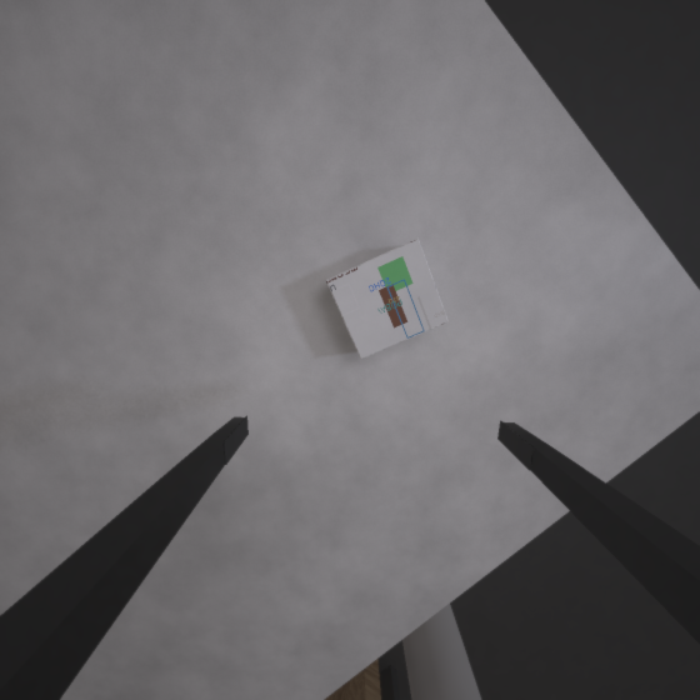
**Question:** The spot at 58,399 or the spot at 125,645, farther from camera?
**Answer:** the spot at 125,645

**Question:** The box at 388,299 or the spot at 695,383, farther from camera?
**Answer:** the spot at 695,383

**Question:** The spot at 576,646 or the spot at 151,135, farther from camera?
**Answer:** the spot at 576,646

